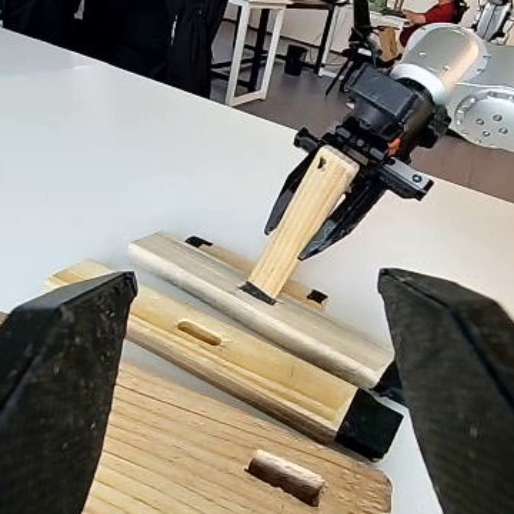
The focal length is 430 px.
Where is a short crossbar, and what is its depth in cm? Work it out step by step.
Pixel: (299, 220)
Edge pixels: (260, 290), (342, 154)
Apparent span = sqrt((342 - 260)^2 + (290 - 154)^2) = 159 px
Physical span: about 10.5 cm
Depth = focal length * physical span / apparent span = 430 * 10.5 / 159 = 28.4 cm
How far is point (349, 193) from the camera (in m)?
0.293
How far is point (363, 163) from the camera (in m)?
0.281
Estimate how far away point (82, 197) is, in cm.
40.5
